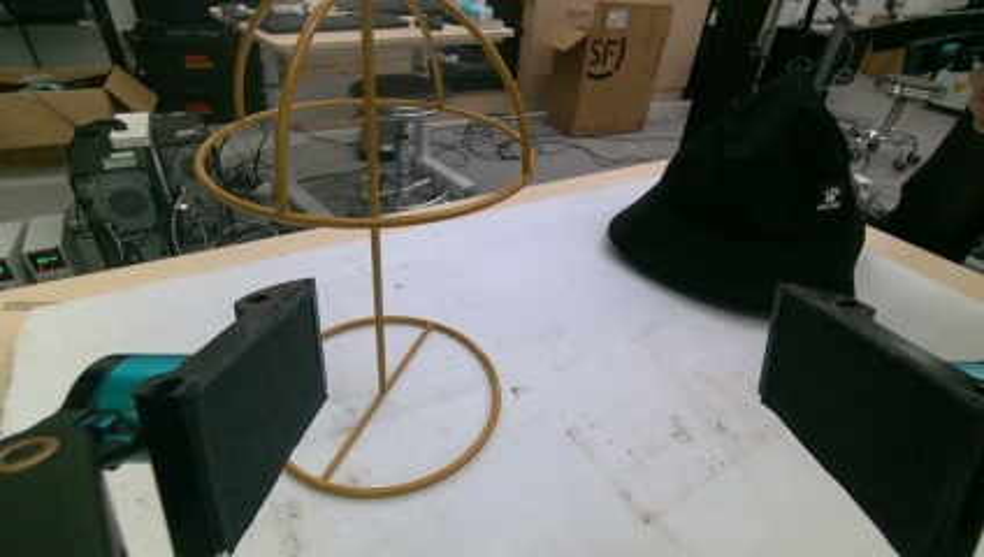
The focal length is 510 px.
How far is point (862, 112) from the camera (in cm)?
339.1
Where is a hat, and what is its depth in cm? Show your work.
Location: (746, 223)
Opposite edges: (675, 283), (848, 161)
Size in pixels = √((848 − 675)² + (283 − 161)²) = 212 px
Actual size ≈ 18.5 cm
Depth = focal length × actual size ÷ size in pixels = 510 × 18.5 ÷ 212 = 44.5 cm
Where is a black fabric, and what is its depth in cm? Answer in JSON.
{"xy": [934, 219], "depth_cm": 115.9}
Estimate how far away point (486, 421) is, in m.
0.341
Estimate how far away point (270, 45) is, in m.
1.274
